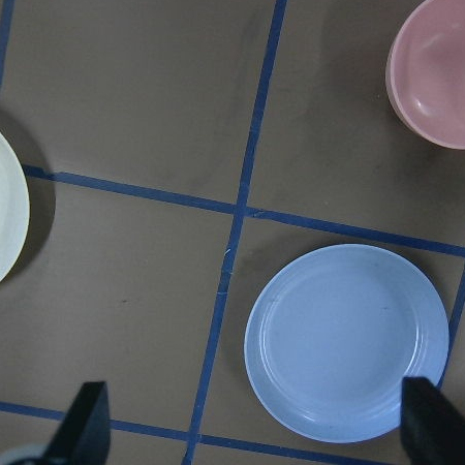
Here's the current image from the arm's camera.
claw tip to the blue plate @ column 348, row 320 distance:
0.351 metres
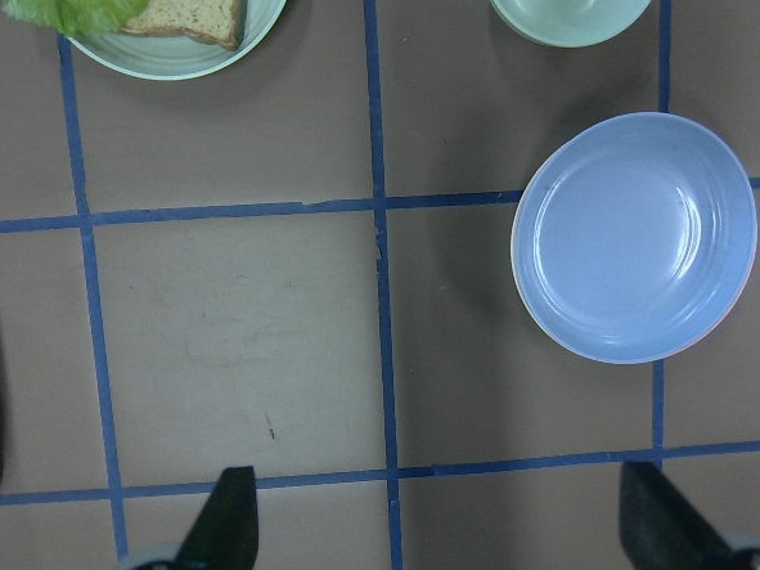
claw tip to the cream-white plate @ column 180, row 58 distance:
0.419 metres
